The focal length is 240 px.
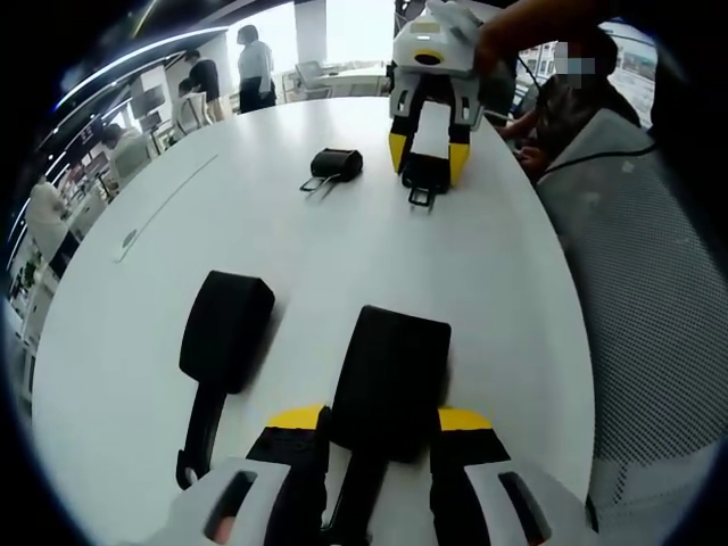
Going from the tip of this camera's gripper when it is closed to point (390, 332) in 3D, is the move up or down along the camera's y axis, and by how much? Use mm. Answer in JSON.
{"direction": "up", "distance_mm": 39}

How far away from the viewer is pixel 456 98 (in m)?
0.178

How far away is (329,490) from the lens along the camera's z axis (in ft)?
0.307

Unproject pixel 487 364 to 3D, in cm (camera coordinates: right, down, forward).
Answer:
(6.9, 4.5, 13.4)

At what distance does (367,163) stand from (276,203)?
12.2cm

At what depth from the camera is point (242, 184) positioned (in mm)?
255

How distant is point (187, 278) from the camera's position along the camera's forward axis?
6.78 inches

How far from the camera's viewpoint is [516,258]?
0.182 m

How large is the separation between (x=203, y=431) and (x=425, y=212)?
0.249 m

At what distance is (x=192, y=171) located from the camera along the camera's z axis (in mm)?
315

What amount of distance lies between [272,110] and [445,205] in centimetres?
67.6

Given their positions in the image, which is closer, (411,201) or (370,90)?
(411,201)

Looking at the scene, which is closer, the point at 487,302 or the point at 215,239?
the point at 487,302

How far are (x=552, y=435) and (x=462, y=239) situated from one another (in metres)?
0.168

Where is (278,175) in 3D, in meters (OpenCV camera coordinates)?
(-0.123, -0.145, 0.260)

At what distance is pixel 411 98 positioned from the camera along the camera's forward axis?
19.4 centimetres

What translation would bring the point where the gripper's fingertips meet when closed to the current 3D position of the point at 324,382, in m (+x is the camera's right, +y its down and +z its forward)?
(-0.033, -0.006, 0.014)

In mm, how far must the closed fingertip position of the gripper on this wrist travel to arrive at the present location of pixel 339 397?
27

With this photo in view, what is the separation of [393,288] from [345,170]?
0.151 metres

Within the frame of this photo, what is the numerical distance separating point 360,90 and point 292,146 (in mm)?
2231

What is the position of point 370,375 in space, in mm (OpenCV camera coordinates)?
(-2, 38, 104)

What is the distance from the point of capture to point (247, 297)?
0.128m

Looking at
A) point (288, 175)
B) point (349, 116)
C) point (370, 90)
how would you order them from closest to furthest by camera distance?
point (288, 175) < point (349, 116) < point (370, 90)

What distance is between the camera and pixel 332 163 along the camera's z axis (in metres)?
0.231

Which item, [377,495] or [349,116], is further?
[349,116]

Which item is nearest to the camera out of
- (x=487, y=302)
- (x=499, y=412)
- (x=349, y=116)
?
(x=499, y=412)

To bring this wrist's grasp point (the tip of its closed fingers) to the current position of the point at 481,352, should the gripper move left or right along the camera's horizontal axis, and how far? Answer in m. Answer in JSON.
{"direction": "right", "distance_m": 0.063}
